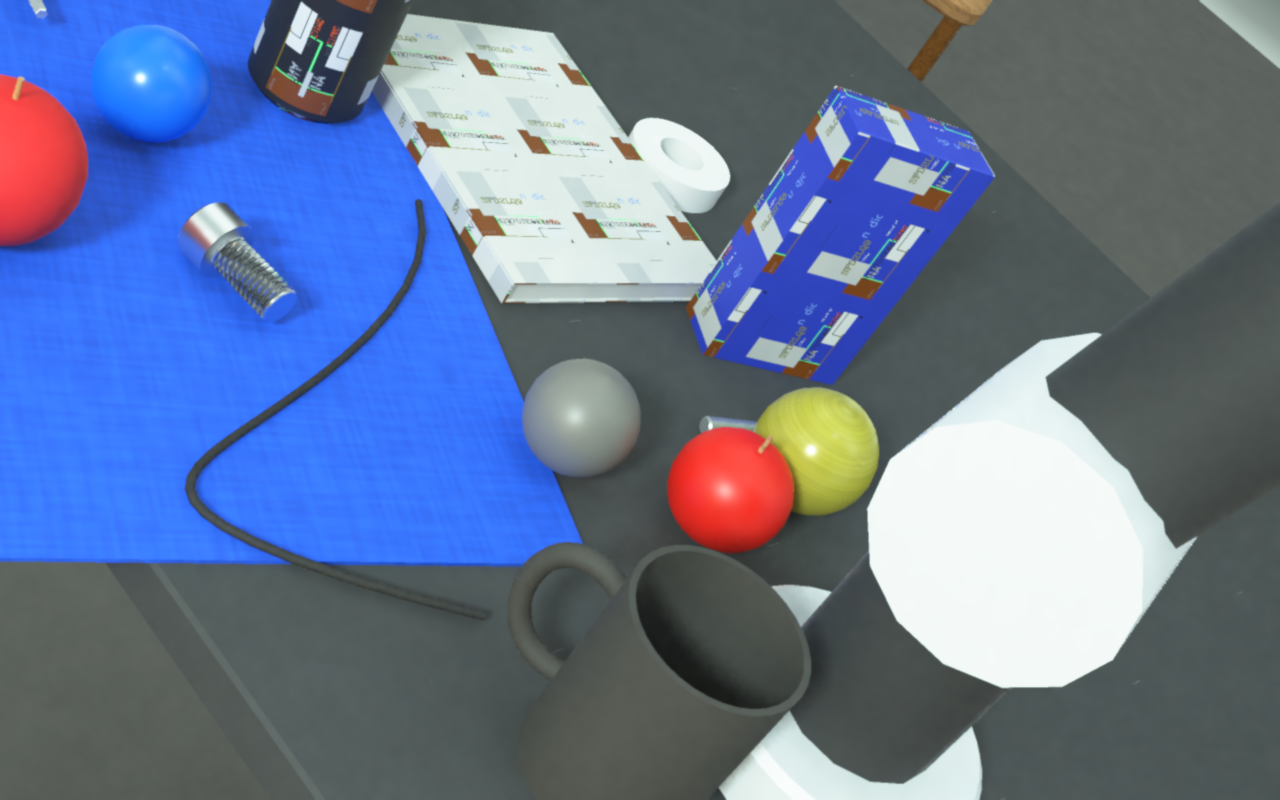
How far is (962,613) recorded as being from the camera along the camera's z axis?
23.34 inches

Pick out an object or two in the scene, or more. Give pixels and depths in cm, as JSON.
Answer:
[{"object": "book", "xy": [535, 168], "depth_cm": 92.5}]

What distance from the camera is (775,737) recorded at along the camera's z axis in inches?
26.14

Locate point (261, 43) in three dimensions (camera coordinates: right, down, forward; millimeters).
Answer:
(-204, -192, 857)

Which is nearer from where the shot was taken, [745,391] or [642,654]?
[642,654]

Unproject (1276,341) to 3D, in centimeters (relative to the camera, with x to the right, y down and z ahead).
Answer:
(20.7, -1.9, 51.8)

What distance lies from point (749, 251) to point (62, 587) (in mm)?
840

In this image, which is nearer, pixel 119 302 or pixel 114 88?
pixel 119 302

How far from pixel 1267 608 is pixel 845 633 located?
477 mm

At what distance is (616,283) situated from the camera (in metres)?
0.88

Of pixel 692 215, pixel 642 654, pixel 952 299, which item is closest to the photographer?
pixel 642 654

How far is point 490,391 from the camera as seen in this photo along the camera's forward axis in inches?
30.97

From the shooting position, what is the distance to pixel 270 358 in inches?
28.63

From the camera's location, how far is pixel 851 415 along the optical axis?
0.81 m

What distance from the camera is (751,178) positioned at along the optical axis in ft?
3.56

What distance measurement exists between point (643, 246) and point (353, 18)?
0.686ft

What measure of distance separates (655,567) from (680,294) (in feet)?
1.09

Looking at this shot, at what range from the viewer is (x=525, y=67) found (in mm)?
1004
